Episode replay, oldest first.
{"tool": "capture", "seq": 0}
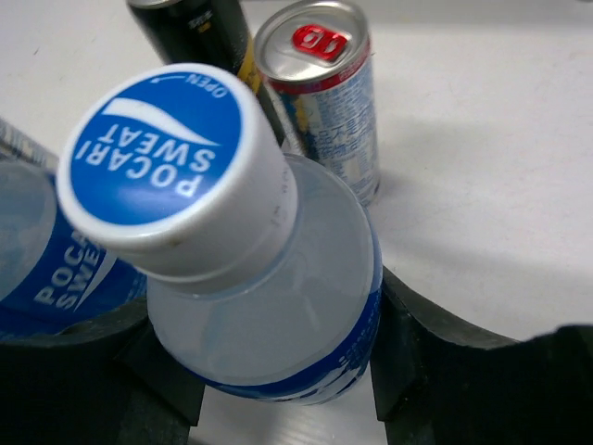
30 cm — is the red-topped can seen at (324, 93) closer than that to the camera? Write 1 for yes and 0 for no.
1
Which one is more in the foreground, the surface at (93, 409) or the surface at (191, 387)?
the surface at (93, 409)
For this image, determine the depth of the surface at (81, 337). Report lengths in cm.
~6.7 cm
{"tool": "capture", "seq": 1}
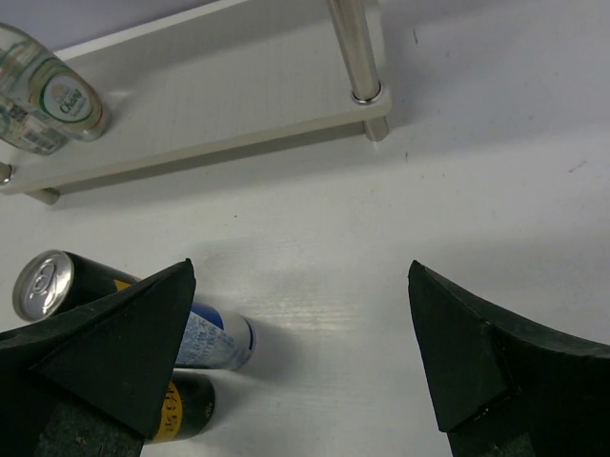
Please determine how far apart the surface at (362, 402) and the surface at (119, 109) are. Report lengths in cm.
~42.0 cm
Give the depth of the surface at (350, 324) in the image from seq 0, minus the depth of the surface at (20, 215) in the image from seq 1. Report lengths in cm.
-45.3 cm
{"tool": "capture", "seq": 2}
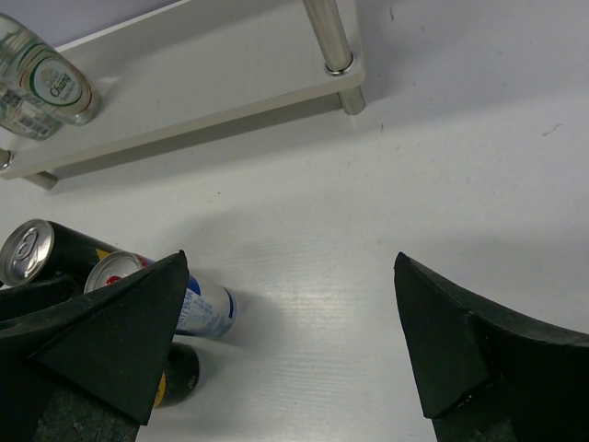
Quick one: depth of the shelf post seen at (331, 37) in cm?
~30.3 cm
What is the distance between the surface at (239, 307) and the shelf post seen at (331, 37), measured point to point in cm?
~26.2 cm
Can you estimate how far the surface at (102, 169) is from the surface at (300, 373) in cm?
~39.3 cm
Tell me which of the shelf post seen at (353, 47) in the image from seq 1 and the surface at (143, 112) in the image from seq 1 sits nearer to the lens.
the shelf post seen at (353, 47) in the image from seq 1
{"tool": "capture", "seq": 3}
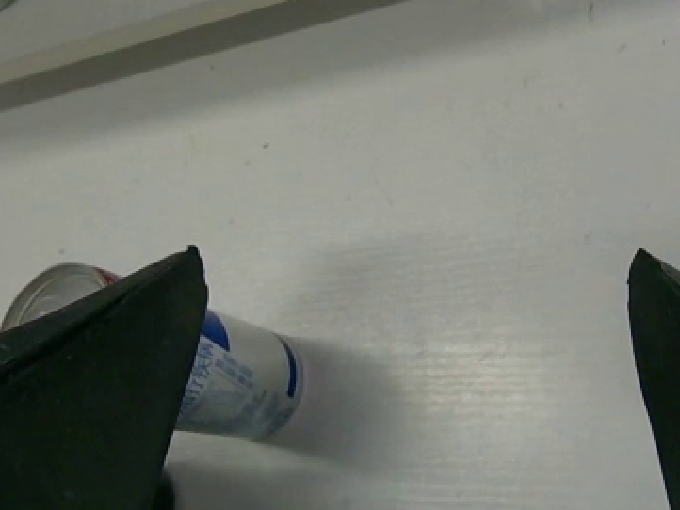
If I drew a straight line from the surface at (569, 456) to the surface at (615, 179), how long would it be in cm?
~12.5 cm
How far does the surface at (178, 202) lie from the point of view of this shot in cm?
~44.9 cm
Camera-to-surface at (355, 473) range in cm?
~35.1 cm
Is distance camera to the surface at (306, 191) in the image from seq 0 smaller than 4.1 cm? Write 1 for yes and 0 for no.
0
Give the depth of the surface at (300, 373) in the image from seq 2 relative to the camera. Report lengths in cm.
~31.7 cm
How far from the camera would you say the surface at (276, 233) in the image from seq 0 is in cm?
~6.3 cm
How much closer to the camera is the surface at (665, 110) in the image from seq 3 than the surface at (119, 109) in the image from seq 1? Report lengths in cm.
12.0 cm
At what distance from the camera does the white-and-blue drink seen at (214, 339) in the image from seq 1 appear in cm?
~29.2 cm
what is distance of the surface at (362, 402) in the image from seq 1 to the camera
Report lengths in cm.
~31.4 cm
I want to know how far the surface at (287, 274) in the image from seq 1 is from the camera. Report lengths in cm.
~37.6 cm
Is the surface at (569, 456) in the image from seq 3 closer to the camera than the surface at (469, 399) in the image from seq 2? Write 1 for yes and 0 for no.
0
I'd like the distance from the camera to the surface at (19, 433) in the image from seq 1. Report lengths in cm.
~6.7 cm
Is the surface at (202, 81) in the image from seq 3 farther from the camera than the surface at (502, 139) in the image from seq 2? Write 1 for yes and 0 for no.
1
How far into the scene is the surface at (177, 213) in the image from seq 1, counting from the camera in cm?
~44.6 cm
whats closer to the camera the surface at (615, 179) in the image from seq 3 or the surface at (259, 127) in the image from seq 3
the surface at (615, 179) in the image from seq 3
